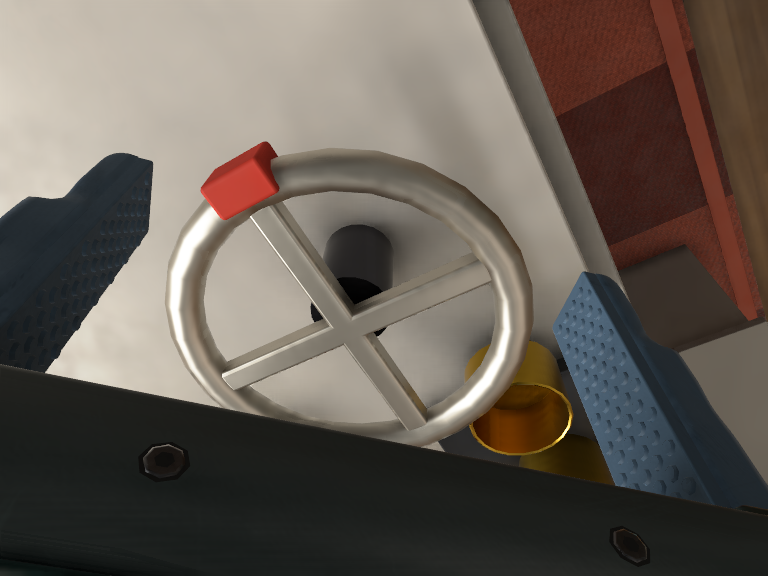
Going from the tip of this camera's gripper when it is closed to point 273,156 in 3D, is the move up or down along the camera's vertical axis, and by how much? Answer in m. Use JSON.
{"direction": "up", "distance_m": 0.039}

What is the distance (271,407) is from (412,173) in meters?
0.136

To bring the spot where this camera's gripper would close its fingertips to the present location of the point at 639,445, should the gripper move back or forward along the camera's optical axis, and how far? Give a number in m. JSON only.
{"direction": "back", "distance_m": 0.037}

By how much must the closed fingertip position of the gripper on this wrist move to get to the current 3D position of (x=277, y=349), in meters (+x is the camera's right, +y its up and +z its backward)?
(-0.043, -0.036, -0.101)

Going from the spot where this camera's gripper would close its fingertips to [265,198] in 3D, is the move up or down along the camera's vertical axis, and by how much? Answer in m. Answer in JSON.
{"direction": "up", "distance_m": 0.022}

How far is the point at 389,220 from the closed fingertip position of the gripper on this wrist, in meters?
0.141

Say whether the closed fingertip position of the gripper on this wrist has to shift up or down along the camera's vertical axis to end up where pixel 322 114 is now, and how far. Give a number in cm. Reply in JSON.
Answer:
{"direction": "up", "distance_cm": 6.9}

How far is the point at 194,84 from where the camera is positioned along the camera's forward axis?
0.259 m

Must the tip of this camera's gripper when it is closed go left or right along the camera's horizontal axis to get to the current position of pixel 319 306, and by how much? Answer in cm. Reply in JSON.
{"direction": "left", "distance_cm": 2.3}

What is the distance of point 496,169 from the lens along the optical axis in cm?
27.5

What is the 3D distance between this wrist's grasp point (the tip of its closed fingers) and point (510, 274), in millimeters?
89

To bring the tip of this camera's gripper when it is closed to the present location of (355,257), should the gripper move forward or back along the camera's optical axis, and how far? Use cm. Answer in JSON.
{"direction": "forward", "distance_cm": 11.1}

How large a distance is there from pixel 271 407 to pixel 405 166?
13.6cm

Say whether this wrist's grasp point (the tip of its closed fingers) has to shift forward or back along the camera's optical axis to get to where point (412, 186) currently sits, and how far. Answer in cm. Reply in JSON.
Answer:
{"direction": "forward", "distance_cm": 5.4}

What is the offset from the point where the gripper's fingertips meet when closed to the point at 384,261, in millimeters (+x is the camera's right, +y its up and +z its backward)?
(4, 3, -121)

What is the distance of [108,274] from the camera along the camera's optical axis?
4.92 inches

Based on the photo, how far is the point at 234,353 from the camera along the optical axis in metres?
0.341

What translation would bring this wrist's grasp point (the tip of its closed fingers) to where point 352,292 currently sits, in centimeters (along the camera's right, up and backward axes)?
(-1.0, -1.2, -10.1)

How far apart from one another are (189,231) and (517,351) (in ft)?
0.460

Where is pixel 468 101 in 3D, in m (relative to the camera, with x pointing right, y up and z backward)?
(0.037, 0.082, -0.259)
